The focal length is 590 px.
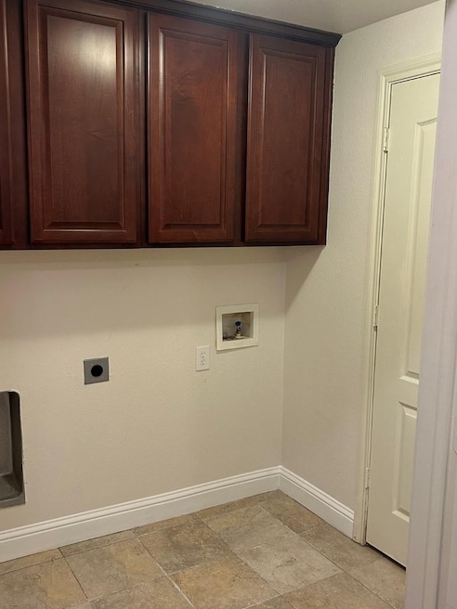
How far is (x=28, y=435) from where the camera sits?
2.59 meters

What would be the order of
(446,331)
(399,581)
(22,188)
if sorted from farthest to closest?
(399,581)
(22,188)
(446,331)

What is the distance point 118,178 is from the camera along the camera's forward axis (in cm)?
228

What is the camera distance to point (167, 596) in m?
2.37

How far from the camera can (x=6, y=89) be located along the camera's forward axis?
80.3 inches

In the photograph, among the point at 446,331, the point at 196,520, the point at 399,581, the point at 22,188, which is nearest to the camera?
the point at 446,331

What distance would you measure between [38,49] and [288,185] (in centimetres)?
120

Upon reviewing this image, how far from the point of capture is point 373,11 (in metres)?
2.40

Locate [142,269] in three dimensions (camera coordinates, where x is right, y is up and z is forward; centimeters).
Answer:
(-40, 16, 276)

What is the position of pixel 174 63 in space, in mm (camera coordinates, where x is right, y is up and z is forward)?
(-216, 960, 2335)

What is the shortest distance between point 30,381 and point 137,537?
0.92 meters

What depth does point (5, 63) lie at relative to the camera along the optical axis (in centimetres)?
202

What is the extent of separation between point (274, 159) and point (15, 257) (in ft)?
3.97

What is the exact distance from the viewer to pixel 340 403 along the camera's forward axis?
289 cm

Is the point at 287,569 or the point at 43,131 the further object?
the point at 287,569

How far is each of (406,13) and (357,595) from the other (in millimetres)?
2390

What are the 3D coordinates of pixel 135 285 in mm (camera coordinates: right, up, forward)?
(-438, 89, 2752)

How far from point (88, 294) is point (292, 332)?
113 centimetres

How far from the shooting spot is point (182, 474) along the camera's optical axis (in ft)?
9.92

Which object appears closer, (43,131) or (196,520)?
(43,131)

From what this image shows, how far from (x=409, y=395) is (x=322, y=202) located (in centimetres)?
99

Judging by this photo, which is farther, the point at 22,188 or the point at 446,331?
the point at 22,188

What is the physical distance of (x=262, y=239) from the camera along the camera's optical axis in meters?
2.68
